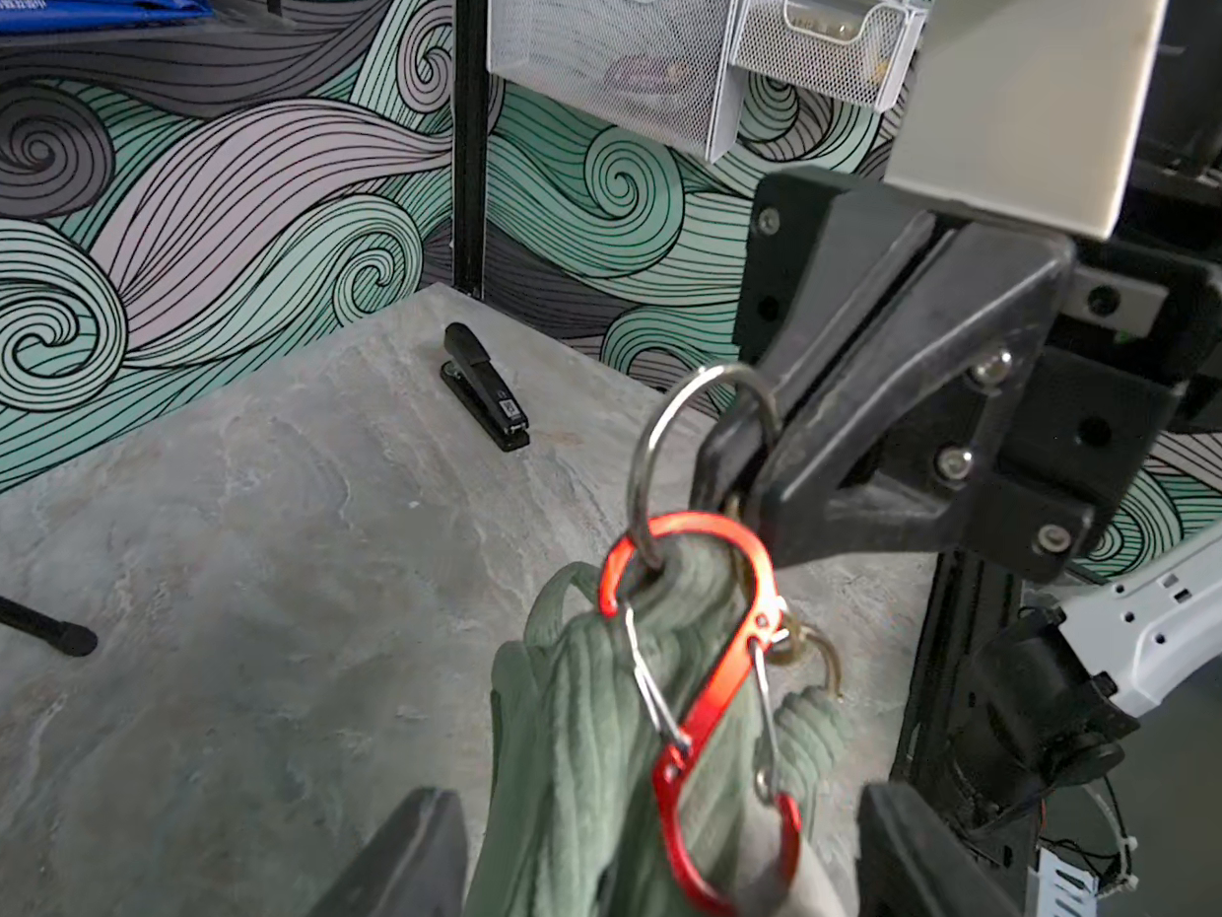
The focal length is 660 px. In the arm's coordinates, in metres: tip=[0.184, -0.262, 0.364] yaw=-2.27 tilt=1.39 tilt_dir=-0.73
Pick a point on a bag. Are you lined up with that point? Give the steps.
Bag: pixel (575, 763)
Spot straight below the gripper: (654, 833)
Error right in the picture: about -0.012 m
Error up in the picture: about 0.005 m
Picture right, in the arm's axes = (cos(yaw), sin(yaw)) = (cos(-2.27), sin(-2.27)) = (-0.644, -0.765)
Picture up, in the arm's axes = (-sin(yaw), cos(yaw)) = (0.765, -0.644)
Move = error right * picture right + error up * picture up = -0.012 * (-0.644, -0.765) + 0.005 * (0.765, -0.644) = (0.012, 0.006) m
Target = tip + move = (0.184, -0.262) + (0.012, 0.006) = (0.196, -0.256) m
Distance to move = sqrt(0.012^2 + 0.006^2) = 0.013 m
Lined up (within 0.02 m)? 0.013 < 0.02, so yes
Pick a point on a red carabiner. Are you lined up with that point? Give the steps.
Red carabiner: pixel (717, 679)
Spot straight below the gripper: (654, 833)
Error right in the picture: about 0.008 m
Error up in the picture: about 0.016 m
Picture right, in the arm's axes = (cos(yaw), sin(yaw)) = (cos(-2.27), sin(-2.27)) = (-0.644, -0.765)
Picture up, in the arm's axes = (-sin(yaw), cos(yaw)) = (0.765, -0.644)
Move = error right * picture right + error up * picture up = 0.008 * (-0.644, -0.765) + 0.016 * (0.765, -0.644) = (0.007, -0.016) m
Target = tip + move = (0.184, -0.262) + (0.007, -0.016) = (0.191, -0.278) m
Distance to move = sqrt(0.007^2 + (-0.016)^2) = 0.017 m
Lined up (within 0.02 m)? 0.017 < 0.02, so yes
